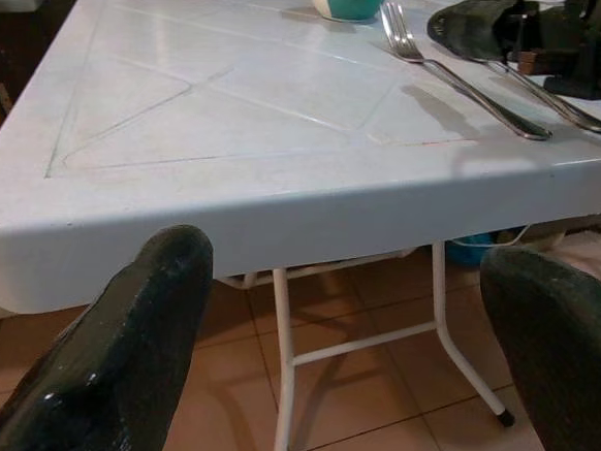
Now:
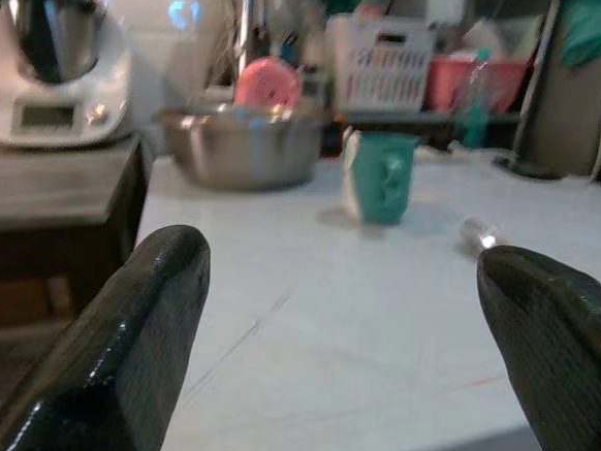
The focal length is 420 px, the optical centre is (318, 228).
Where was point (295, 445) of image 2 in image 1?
[208, 177]
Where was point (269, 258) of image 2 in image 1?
[217, 41]
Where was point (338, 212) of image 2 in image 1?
[306, 10]
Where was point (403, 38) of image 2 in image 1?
out of view
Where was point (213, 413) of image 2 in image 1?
[122, 150]
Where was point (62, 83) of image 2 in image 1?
out of view
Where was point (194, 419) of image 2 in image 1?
[99, 153]
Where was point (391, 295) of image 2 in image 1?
[349, 75]
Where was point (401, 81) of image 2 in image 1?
out of view
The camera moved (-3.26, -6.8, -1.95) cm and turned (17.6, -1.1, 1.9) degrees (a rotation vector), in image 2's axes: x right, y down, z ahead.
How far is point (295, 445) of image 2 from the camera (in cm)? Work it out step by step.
In image 1: (208, 177)
Lens distortion: small
Corrected for the turn = (208, 177) rotated by (-17.6, 1.1, -1.9) degrees = (216, 311)
Shift in y = 311 - 445 = -134 px
Pixels from centre = 311 - 228 = 83 px
Depth = (focal length * move down - pixels from centre * move ahead) / shift = (420 * (-6.8) - 83 * (-1.95)) / (-134) = (-2856 - (-161.85)) / (-134) = -2694.15 / (-134) = 20.1 cm
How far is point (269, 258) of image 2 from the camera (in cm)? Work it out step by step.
In image 1: (217, 41)
Lens distortion: small
Corrected for the turn = (217, 41) rotated by (-17.6, 1.1, -1.9) degrees = (230, 184)
Shift in y = 184 - 258 = -74 px
Pixels from centre = 184 - 228 = -44 px
Depth = (focal length * move down - pixels from centre * move ahead) / shift = (420 * (-6.8) - (-44) * (-1.95)) / (-74) = (-2856 - 85.8) / (-74) = -2941.8 / (-74) = 39.8 cm
